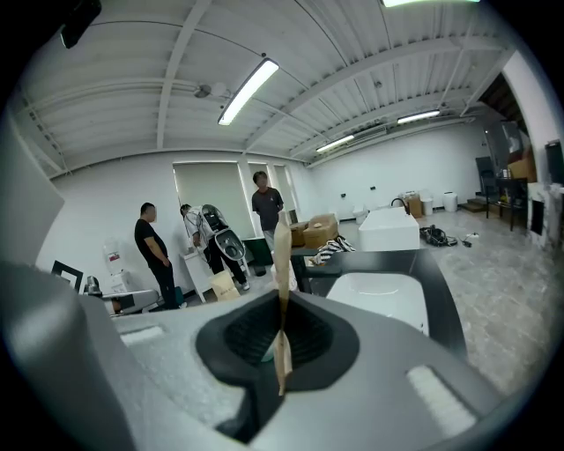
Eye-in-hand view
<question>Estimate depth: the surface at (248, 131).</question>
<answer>I'd say 2.52 meters.</answer>
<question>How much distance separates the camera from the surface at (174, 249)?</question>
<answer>1.93 meters or so.</answer>
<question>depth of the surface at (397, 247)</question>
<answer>Maybe 1.32 meters.</answer>
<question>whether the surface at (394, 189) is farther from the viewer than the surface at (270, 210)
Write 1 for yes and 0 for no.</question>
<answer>1</answer>
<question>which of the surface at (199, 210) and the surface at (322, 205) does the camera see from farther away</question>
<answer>That would be the surface at (322, 205).</answer>
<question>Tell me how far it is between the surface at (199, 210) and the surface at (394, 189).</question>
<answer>Around 5.12 meters.</answer>
